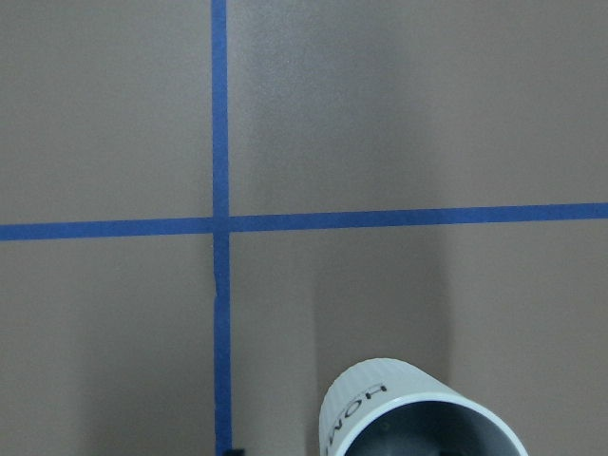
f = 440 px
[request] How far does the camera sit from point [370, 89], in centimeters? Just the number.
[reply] 27.8
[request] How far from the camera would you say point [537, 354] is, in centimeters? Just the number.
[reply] 26.1
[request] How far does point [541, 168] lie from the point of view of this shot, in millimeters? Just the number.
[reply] 273
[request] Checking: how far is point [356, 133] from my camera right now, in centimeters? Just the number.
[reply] 27.5
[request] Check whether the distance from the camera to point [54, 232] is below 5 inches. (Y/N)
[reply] N
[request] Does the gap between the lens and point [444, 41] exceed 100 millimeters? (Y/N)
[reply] Y
